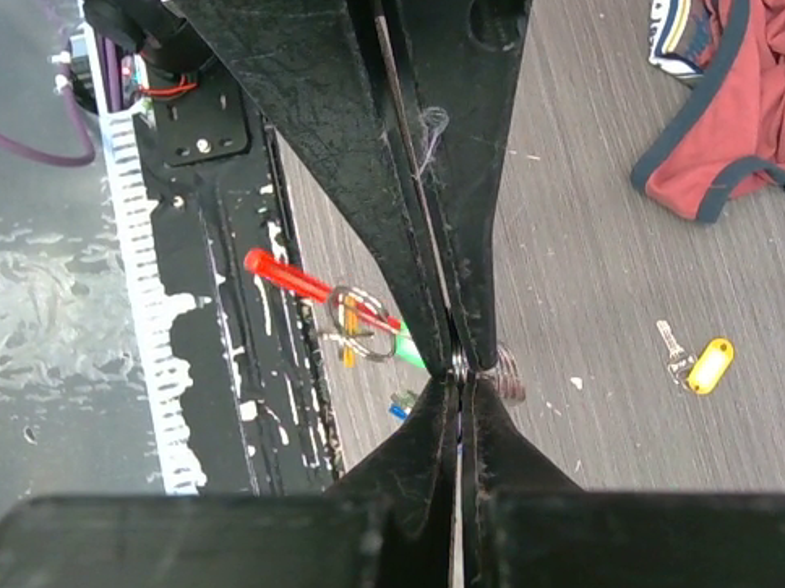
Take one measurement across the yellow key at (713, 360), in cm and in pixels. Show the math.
Actual span ≈ 4.8 cm
Edges: (694, 391), (727, 341)
Apparent span = √((727 - 694)² + (391 - 341)²) = 60 px
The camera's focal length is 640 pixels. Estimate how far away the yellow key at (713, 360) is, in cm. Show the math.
Distance from the camera = focal length · actual span / apparent span = 640 · 4.8 / 60 = 51.2 cm
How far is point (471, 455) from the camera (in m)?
0.10
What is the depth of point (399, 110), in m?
0.09
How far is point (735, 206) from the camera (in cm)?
51.7
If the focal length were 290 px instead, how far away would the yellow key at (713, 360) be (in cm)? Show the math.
Distance from the camera = focal length · actual span / apparent span = 290 · 4.8 / 60 = 23.2 cm
